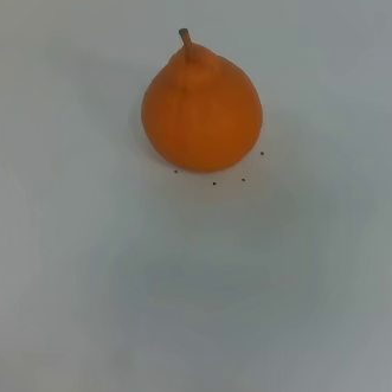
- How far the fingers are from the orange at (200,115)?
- Looks like 34.3 cm.
